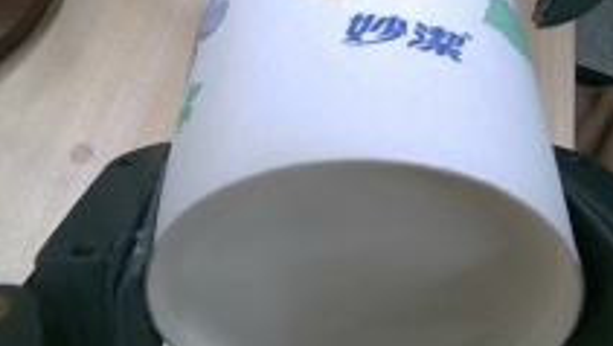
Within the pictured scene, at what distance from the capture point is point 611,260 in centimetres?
7.1

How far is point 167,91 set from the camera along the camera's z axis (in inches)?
7.52

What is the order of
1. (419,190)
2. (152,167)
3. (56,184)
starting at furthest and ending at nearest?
1. (56,184)
2. (152,167)
3. (419,190)

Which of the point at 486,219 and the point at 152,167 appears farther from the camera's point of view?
the point at 152,167

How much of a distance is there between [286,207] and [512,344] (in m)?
0.034

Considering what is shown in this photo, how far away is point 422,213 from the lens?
2.46 inches

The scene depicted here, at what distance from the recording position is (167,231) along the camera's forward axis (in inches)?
2.59

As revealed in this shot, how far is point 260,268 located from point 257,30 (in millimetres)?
28

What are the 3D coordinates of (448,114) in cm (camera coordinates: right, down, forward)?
(1.4, -0.6, 6.3)

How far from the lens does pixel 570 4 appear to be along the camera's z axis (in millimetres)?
118

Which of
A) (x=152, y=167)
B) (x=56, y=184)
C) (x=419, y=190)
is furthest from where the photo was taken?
(x=56, y=184)

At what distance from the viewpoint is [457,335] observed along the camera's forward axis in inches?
2.96

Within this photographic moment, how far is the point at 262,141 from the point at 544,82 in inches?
7.50

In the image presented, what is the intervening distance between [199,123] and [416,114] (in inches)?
0.99

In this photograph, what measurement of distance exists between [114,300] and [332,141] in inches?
1.15

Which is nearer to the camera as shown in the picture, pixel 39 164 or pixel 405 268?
pixel 405 268

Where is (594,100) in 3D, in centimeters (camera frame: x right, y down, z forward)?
(15.4, -3.9, 34.1)

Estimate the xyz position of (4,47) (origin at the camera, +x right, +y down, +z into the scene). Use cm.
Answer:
(-8.8, -3.6, 17.9)

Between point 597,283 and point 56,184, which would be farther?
point 56,184

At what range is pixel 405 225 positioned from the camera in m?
0.064

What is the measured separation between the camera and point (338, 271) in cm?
6.9

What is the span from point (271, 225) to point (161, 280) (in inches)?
0.62

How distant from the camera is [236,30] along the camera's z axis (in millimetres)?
77
